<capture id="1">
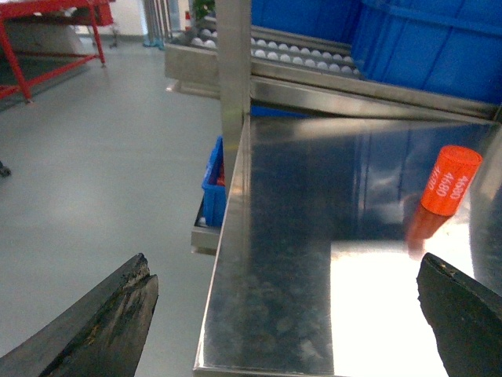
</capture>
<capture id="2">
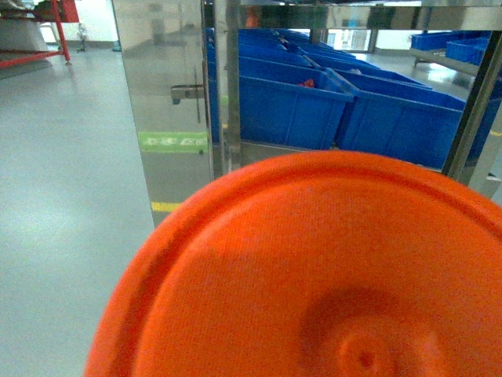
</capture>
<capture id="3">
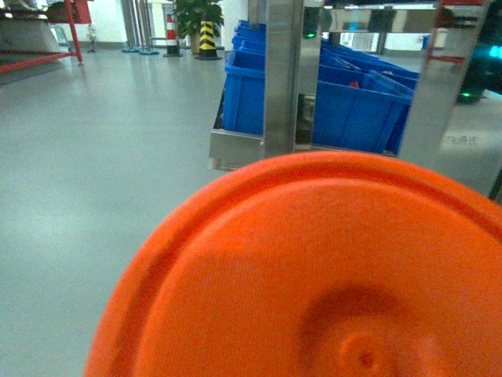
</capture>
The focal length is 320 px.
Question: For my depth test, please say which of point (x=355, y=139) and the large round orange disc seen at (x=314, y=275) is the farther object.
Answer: I'd go with point (x=355, y=139).

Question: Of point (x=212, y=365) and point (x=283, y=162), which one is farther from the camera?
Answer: Point (x=283, y=162) is the more distant one.

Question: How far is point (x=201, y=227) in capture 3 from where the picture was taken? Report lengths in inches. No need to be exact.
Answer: 3 inches, roughly.

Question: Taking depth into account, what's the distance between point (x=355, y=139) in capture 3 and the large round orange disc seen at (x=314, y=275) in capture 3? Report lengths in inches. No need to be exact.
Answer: Somewhere around 33 inches.

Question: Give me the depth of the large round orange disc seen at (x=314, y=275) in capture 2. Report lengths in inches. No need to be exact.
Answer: I'd estimate 3 inches.

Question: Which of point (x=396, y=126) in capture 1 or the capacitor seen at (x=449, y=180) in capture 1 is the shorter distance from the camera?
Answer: I'd say the capacitor seen at (x=449, y=180) in capture 1.

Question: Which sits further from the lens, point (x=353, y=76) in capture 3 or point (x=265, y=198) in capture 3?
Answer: Point (x=353, y=76) in capture 3, it's more distant.

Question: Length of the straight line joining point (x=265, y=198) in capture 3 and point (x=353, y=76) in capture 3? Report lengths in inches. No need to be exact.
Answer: Looks like 44 inches.

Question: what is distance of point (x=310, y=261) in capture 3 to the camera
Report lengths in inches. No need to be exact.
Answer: The depth is 3 inches.

